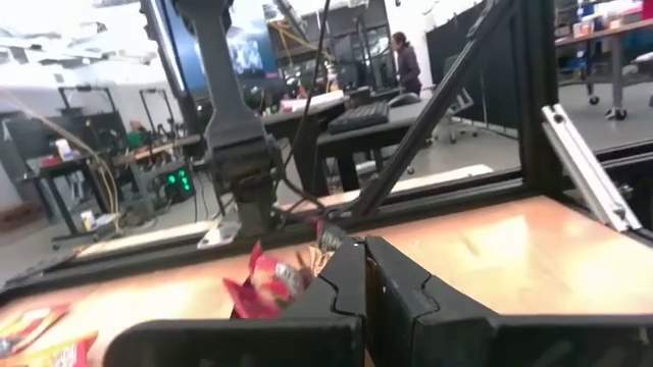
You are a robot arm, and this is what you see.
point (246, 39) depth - 126 cm.
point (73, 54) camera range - 437 cm.
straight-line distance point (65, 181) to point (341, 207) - 487 cm.
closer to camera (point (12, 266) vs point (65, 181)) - Point (12, 266).
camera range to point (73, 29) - 432 cm.
